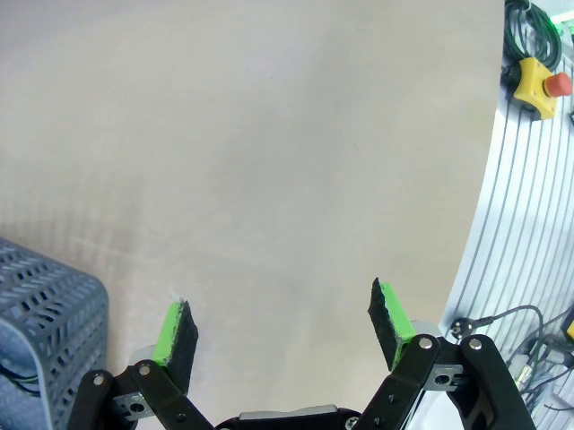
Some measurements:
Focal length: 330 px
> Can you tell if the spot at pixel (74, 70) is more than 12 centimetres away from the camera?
Yes
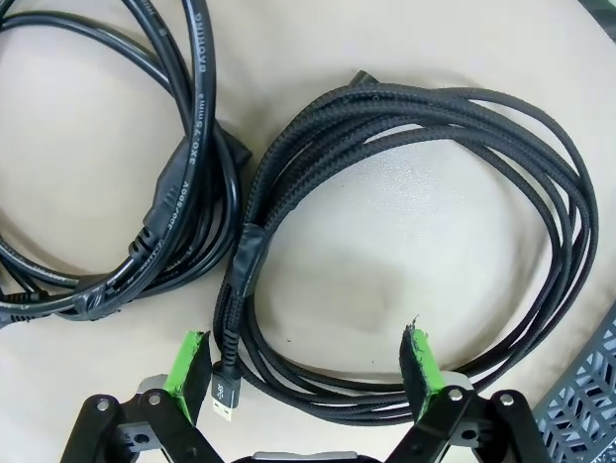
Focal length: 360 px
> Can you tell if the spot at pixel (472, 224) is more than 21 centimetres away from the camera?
No
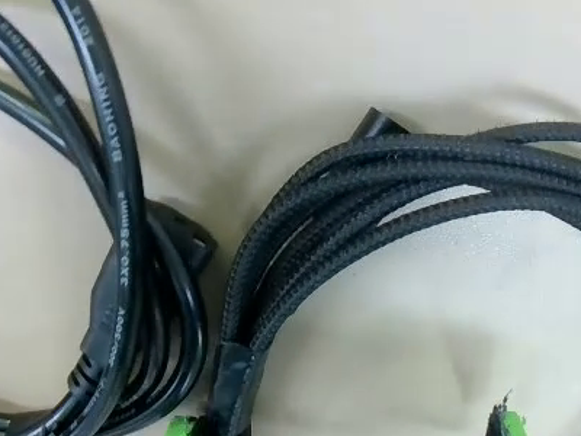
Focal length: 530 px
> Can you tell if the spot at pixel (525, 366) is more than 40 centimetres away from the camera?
No
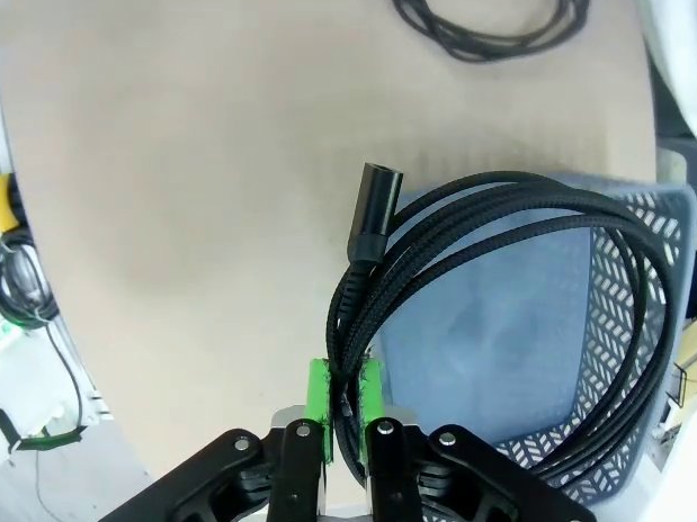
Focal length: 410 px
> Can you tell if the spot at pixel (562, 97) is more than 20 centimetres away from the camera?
Yes
